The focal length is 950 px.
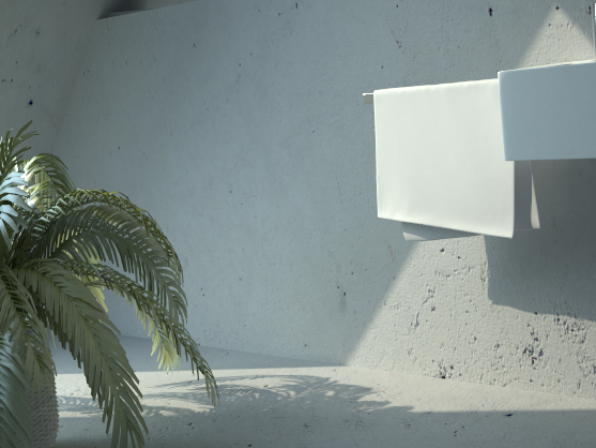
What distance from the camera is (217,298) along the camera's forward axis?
11.1ft

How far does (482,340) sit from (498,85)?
2.57ft

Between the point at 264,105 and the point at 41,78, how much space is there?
0.95 meters

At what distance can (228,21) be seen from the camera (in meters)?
3.12

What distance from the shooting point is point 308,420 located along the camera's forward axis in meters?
2.63

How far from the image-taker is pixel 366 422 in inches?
102

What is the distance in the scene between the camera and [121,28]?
3432mm

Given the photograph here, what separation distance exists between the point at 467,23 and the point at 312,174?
0.71 metres

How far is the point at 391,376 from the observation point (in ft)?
9.64

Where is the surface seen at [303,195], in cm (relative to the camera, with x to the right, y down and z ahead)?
(2, -9, 306)

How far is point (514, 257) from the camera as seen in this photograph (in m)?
2.66

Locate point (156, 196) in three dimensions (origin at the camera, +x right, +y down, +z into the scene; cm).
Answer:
(-52, -10, 348)

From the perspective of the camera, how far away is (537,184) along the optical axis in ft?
8.47

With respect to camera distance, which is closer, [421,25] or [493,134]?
[493,134]

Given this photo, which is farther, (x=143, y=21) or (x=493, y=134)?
(x=143, y=21)

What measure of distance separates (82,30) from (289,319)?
4.36 feet

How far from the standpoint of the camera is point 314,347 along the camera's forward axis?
316cm

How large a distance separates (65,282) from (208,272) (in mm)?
1160

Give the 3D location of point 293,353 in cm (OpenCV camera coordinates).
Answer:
(-2, 43, 321)

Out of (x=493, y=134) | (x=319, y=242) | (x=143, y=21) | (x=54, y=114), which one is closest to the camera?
(x=493, y=134)

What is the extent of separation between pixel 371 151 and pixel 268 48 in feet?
1.64

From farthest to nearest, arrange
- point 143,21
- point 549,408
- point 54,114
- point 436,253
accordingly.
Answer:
point 54,114 → point 143,21 → point 436,253 → point 549,408

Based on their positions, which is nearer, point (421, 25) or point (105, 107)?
point (421, 25)
